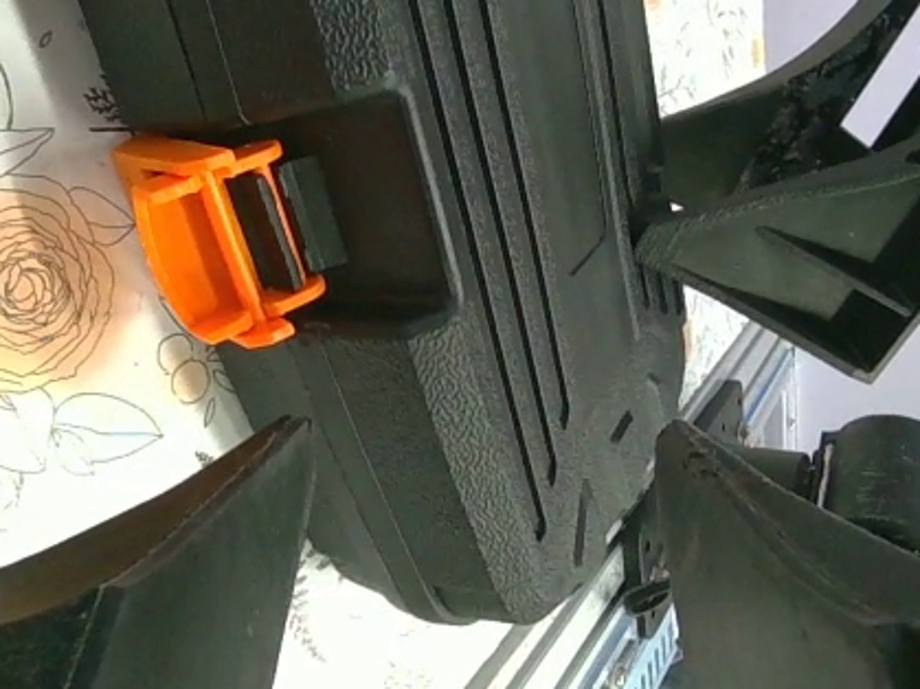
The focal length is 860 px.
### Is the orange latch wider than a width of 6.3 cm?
Nope.

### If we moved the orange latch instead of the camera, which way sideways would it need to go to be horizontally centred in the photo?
Right.

